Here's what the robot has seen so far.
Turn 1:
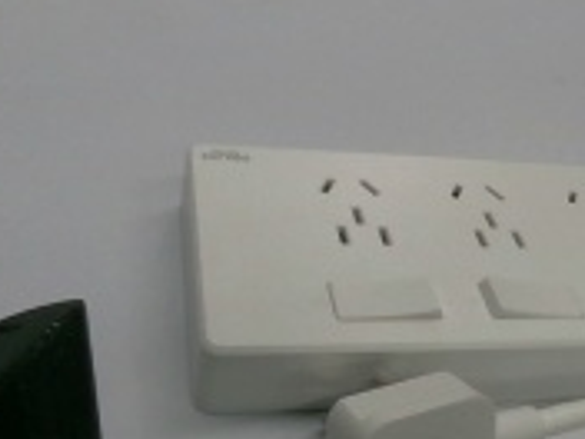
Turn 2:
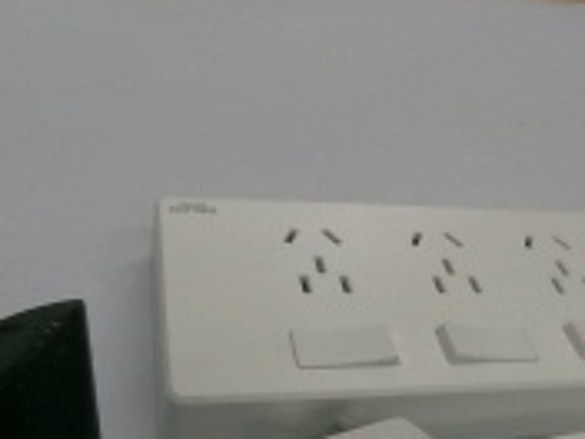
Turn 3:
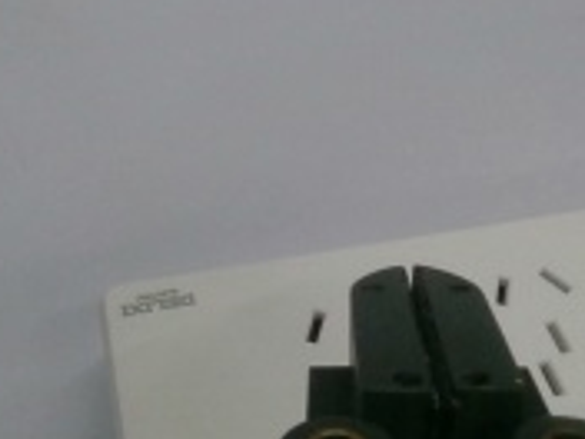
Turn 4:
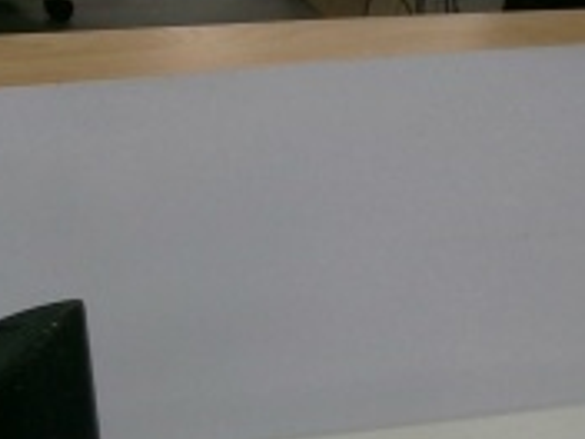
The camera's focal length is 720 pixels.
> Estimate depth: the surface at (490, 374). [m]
Around 0.265 meters.
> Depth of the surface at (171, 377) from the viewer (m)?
The camera is 0.245 meters from the surface at (171, 377).
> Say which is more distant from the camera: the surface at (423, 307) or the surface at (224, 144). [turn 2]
I think the surface at (224, 144).
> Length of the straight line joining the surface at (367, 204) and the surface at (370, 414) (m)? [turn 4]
About 0.123 meters, straight-line.
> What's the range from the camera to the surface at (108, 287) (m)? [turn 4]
The camera is 0.274 meters from the surface at (108, 287).
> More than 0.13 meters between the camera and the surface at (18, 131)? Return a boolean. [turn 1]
true
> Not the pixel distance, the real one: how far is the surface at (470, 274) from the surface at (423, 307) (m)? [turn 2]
They're about 0.027 meters apart.
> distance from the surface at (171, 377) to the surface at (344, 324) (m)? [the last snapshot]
About 0.070 meters apart.
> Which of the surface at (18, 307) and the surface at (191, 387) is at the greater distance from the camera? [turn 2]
The surface at (18, 307) is deeper.
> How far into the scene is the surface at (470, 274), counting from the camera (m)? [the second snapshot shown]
0.235 meters, roughly.
